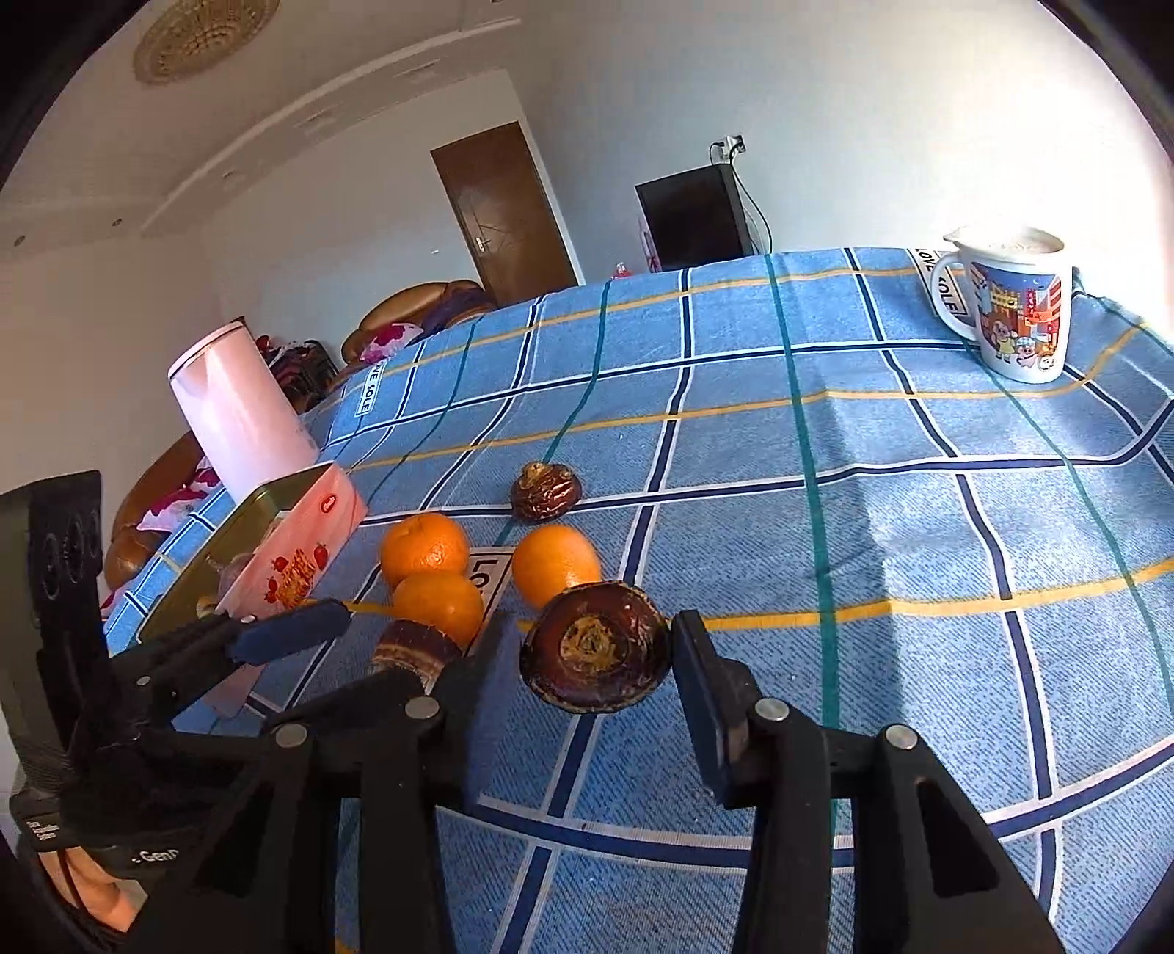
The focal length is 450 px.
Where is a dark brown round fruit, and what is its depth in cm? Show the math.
Location: (596, 647)
Edge pixels: (591, 583), (597, 712)
Apparent size = sqrt((597 - 591)**2 + (712 - 583)**2) = 129 px
True size ~ 3.6 cm
Distance = focal length * true size / apparent size = 450 * 3.6 / 129 = 12.6 cm
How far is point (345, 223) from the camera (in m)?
3.101
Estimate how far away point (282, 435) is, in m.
0.438
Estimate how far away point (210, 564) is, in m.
0.289
